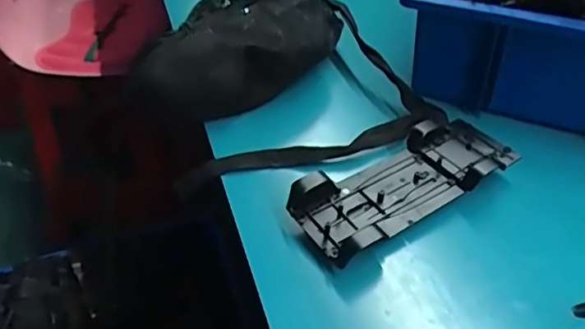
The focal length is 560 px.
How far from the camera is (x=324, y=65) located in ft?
2.108

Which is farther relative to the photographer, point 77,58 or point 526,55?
point 77,58

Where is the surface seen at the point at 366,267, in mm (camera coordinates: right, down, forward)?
(57, 79, 433)

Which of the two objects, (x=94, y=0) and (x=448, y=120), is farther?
(x=94, y=0)

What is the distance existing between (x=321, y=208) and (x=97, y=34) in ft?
2.997

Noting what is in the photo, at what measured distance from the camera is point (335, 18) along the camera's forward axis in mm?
687

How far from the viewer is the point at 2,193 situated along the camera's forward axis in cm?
144.1

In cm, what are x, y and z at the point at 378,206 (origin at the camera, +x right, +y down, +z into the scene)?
(6.9, 3.4, 45.1)

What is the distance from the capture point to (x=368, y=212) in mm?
446

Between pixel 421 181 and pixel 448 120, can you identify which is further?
pixel 448 120

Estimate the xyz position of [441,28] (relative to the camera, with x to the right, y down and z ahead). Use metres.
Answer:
(0.144, -0.131, 0.542)

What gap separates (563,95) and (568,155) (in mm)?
57

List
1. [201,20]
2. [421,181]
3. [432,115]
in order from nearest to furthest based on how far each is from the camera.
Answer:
[421,181]
[432,115]
[201,20]

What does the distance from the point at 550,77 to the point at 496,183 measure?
0.380ft

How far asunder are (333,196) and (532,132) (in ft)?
0.761

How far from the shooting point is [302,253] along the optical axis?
0.429 metres

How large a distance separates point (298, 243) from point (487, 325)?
14.7 cm

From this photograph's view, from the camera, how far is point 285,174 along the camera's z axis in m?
0.491

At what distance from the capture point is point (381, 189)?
45.9 cm

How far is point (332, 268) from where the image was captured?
1.365 ft

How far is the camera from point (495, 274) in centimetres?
41.6

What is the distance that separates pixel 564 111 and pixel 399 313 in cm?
28.3

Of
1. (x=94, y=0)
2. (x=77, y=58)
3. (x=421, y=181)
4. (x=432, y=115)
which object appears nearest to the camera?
(x=421, y=181)
